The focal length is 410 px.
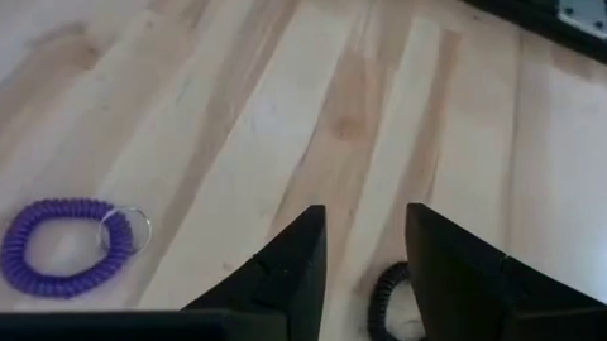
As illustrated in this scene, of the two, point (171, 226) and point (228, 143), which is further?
point (228, 143)

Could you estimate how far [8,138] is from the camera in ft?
0.746

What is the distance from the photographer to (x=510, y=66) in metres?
0.334

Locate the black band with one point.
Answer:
(391, 311)

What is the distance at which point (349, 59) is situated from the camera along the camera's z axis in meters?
0.301

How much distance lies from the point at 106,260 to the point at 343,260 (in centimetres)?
11.9

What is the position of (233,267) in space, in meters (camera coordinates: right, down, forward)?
(-0.036, 0.050, 0.218)

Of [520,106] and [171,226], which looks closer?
[171,226]

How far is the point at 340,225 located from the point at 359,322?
0.177 ft

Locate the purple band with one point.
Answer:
[60,246]

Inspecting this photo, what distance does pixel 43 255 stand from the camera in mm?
204

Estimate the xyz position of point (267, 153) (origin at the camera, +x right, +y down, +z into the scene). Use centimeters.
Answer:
(-2.1, -1.0, 25.2)

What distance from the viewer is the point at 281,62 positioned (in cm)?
28.7

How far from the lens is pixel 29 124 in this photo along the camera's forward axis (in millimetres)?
233

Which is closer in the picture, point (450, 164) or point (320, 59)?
point (450, 164)

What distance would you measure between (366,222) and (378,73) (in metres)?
0.119

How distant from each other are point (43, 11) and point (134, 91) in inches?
3.26

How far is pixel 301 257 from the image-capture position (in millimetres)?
76

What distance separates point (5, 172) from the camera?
0.719ft
